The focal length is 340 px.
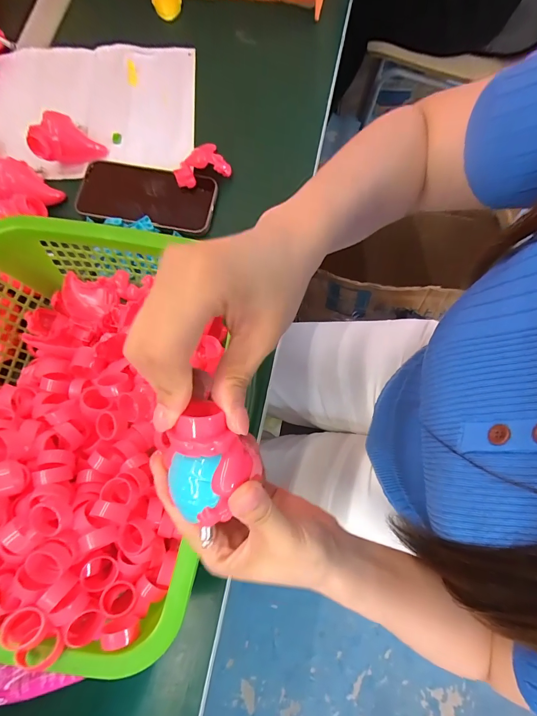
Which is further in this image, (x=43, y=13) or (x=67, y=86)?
(x=43, y=13)

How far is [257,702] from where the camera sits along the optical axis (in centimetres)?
79.3

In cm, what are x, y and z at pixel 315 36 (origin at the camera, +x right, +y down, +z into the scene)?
(8.0, -47.3, 60.4)

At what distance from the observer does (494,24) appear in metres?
0.979

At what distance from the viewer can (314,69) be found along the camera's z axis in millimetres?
606

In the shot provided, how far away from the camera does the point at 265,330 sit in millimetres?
179

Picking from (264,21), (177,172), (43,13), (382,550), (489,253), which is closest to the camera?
(382,550)

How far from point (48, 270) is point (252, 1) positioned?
50.6 centimetres

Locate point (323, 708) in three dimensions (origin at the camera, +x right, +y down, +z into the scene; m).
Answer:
(0.152, 0.986, 0.784)

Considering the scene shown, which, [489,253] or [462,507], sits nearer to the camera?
[462,507]

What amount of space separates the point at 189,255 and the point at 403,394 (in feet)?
1.026

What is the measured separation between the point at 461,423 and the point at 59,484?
11.46 inches

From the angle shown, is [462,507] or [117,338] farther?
[117,338]

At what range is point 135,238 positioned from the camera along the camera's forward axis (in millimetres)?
344

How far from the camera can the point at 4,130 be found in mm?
607

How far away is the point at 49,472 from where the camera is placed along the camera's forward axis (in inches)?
10.20

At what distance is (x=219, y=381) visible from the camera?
0.558ft

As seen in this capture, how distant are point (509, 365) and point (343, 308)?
0.589 m

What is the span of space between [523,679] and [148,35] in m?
0.835

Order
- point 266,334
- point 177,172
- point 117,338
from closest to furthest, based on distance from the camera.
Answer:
point 266,334
point 117,338
point 177,172

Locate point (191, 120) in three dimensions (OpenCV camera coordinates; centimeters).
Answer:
(-9.2, -29.0, 50.4)

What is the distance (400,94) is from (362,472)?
163.6 centimetres

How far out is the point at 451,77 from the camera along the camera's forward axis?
987mm
